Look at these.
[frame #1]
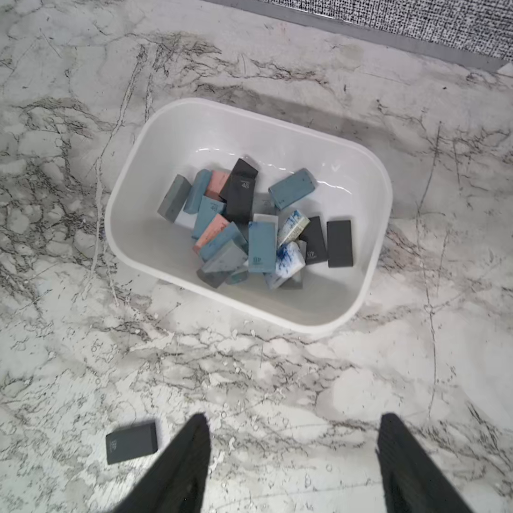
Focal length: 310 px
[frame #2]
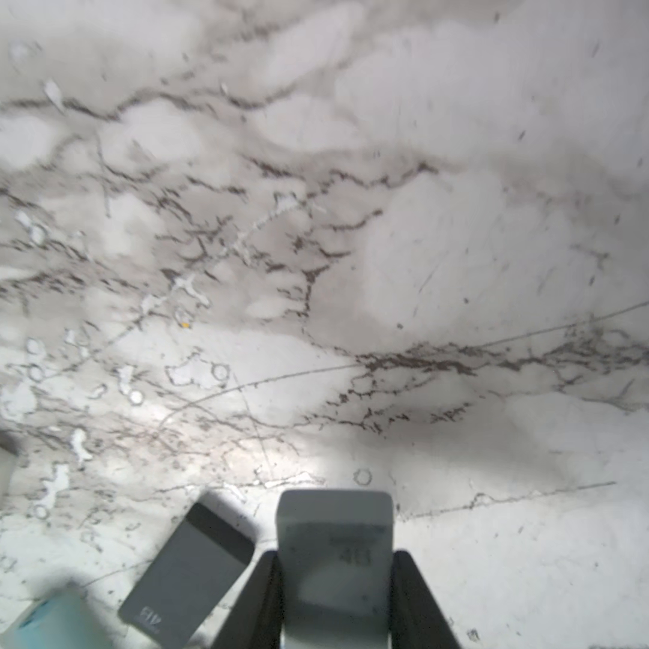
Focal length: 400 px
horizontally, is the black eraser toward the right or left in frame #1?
left
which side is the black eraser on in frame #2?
left
